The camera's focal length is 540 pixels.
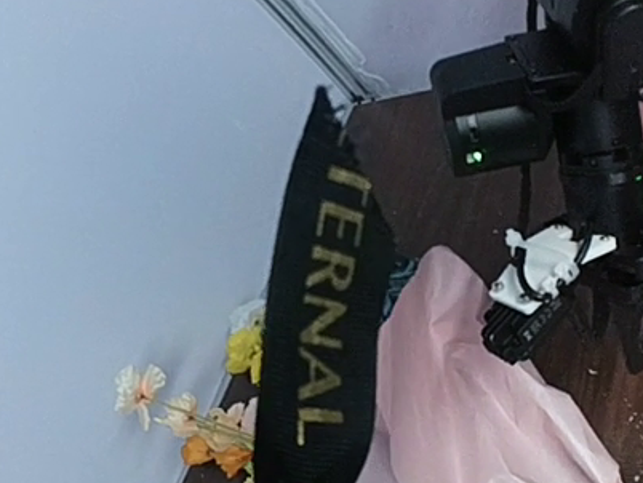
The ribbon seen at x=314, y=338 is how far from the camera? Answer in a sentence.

I'd estimate 8.1 centimetres.

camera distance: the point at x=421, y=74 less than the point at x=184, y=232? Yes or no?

no

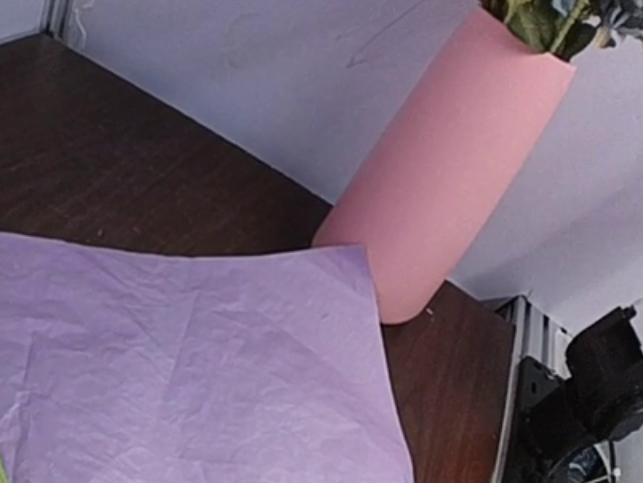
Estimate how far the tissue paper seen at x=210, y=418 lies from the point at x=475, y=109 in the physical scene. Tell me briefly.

Somewhere around 27.5 centimetres.

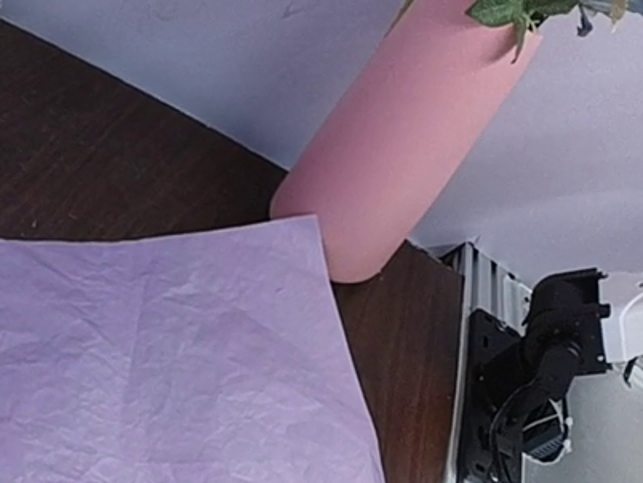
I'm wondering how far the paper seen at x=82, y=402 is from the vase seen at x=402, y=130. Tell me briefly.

Looks like 28.4 centimetres.

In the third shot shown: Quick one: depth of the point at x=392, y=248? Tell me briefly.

About 46.6 centimetres.

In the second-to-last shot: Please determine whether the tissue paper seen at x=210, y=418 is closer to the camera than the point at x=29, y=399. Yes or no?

no

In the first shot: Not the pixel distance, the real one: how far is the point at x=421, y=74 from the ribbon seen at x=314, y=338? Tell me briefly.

Close to 83.7 centimetres.

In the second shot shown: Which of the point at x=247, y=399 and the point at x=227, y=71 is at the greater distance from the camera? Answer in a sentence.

The farther one is the point at x=227, y=71.

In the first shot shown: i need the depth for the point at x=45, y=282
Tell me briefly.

55.3 centimetres, roughly.

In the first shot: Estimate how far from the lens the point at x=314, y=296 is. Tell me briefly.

Approximately 8.0 centimetres.

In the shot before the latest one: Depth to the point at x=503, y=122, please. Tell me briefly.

Depth: 35.6 centimetres.

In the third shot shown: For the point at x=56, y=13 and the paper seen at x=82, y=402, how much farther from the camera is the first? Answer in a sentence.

My estimate is 26.8 centimetres.

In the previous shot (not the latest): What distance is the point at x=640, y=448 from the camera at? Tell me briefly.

Maybe 51.6 centimetres.

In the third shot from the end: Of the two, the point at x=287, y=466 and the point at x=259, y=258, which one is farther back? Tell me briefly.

Farther: the point at x=259, y=258

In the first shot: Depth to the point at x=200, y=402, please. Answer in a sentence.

The point at x=200, y=402 sits about 69.8 centimetres away.

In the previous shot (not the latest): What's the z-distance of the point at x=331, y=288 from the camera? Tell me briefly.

Around 43.8 centimetres.

